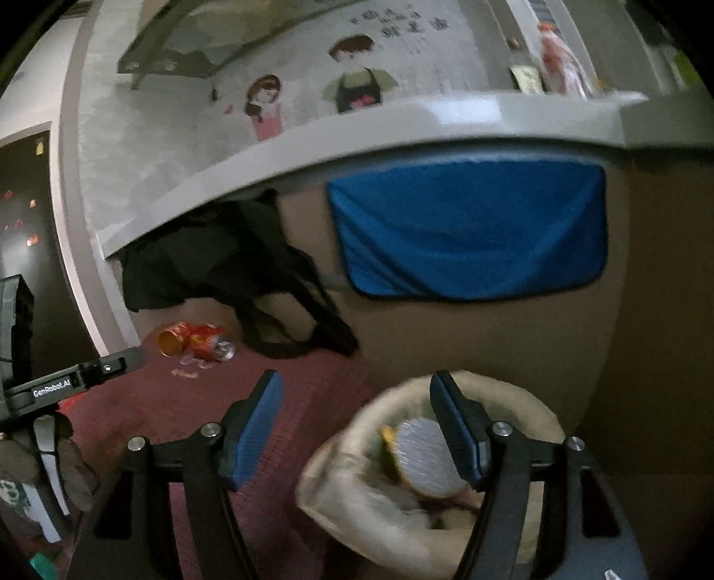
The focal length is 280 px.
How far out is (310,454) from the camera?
29.4 cm

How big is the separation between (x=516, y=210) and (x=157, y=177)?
1.255 metres

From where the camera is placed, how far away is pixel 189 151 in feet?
3.234

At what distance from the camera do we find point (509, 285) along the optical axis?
11.58 inches

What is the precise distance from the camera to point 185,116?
35.61 inches

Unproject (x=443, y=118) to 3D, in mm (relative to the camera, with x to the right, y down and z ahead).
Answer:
(94, -194, 231)

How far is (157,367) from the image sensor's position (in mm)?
471

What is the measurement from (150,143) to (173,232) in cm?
77.7

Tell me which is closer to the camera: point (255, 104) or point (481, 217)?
point (481, 217)

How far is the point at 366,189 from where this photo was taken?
313mm

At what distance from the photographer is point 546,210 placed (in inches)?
9.52

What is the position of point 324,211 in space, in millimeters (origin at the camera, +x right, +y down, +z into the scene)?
(-41, -120, 353)

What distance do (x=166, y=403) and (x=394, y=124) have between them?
52.4 centimetres

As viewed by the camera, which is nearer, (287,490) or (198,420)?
(287,490)

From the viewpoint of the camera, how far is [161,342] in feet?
1.636

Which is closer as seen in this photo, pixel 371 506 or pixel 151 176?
pixel 371 506

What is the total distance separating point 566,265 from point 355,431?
314 millimetres
